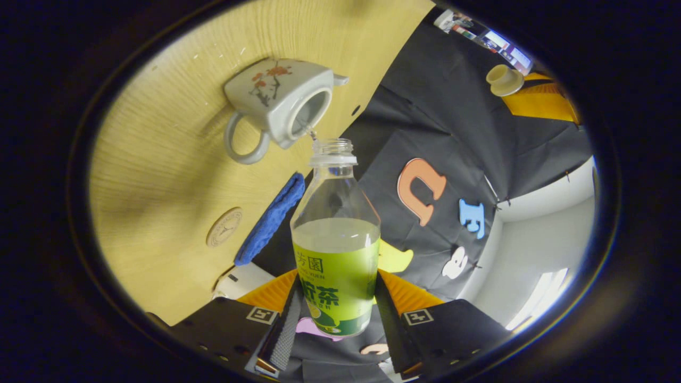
The depth of the spot at pixel (350, 126) is seven hundred seventy millimetres.
The range from the camera to the spot at pixel (407, 117) is eight hundred fifty-four millimetres.
Of the spot at pixel (337, 212) and the spot at pixel (407, 253), the more distant from the viewpoint is the spot at pixel (407, 253).
In this photo, of the spot at pixel (443, 137) and the spot at pixel (374, 185), the more distant one is the spot at pixel (443, 137).
The distance from the camera to the spot at pixel (487, 180) is nine hundred seventy-eight millimetres.
